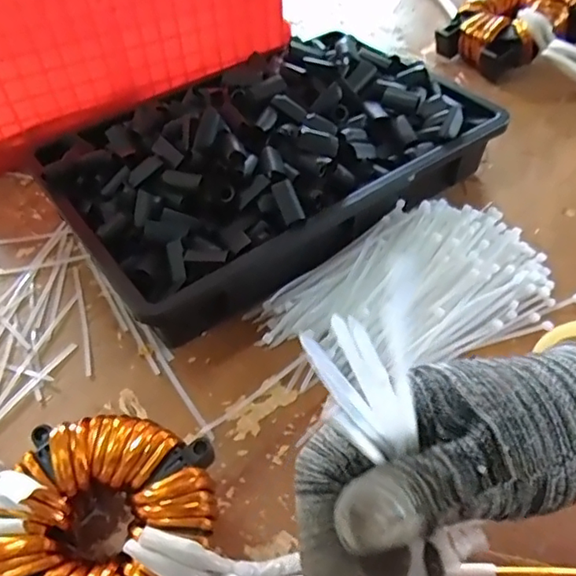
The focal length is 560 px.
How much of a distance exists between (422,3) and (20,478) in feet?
2.510

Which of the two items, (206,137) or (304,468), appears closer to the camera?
(304,468)

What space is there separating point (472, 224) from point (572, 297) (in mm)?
94

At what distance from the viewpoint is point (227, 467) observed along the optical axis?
1.189 ft

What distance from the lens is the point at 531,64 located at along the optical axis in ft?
2.075

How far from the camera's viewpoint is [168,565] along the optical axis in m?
0.273

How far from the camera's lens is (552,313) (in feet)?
1.416

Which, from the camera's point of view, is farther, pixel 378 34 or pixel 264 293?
pixel 378 34

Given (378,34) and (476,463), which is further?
(378,34)

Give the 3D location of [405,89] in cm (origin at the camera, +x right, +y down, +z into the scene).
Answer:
(10.5, -17.7, 49.9)

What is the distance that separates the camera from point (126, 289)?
384mm

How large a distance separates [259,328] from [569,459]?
279mm

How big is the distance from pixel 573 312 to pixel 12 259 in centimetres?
46.9

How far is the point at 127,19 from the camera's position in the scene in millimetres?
518

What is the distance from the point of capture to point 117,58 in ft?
1.769

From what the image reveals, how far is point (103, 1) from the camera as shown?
1.640ft

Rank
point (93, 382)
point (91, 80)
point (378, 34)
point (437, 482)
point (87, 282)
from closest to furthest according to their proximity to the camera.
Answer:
1. point (437, 482)
2. point (93, 382)
3. point (87, 282)
4. point (91, 80)
5. point (378, 34)

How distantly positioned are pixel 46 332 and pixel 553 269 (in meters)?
0.410

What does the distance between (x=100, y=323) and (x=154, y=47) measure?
283 millimetres

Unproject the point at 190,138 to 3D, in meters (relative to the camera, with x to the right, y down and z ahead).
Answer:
(-0.075, -0.116, 0.434)

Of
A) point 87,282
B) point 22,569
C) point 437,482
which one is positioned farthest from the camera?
point 87,282

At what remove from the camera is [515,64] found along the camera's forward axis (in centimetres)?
63.7

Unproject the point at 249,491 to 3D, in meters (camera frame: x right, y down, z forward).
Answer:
(-0.024, 0.128, 0.352)
